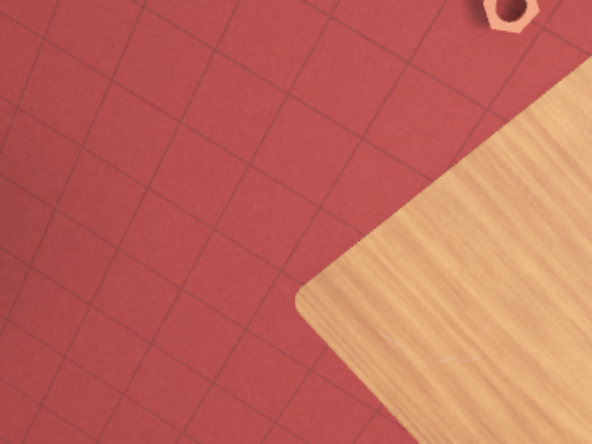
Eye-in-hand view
[request] What distance separates the nut near [523, 18] from the camera?
[reply] about 29.2 centimeters
[request] The surface at [343, 354] or the surface at [576, 44]: which one is farther away from the camera?
[reply] the surface at [343, 354]
[request] Estimate, in the real 3D scene, the distance from the nut near [523, 18] to the surface at [589, 89].
[reply] about 4.3 centimeters
[request] Straight-line distance, the surface at [300, 195] to the surface at [576, 44]?
[reply] about 13.7 centimeters
[request] Quick check: how far is the surface at [171, 251] from the surface at [343, 354]?
[reply] about 10.2 centimeters
